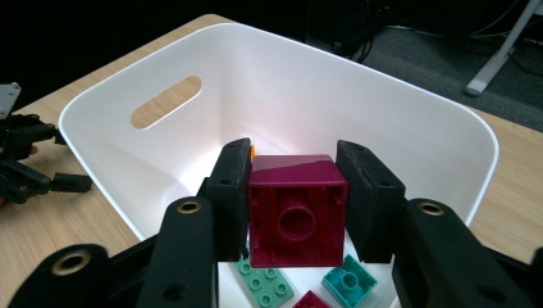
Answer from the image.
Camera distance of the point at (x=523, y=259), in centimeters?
Approximately 25.0cm.
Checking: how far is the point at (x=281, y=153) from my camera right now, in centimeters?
Approximately 34.0cm.
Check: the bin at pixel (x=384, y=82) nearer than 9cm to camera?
No.
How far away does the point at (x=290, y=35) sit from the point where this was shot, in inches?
Approximately 53.5in.
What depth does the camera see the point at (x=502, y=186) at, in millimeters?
Approximately 298mm.
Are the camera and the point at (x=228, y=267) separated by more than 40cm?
No.
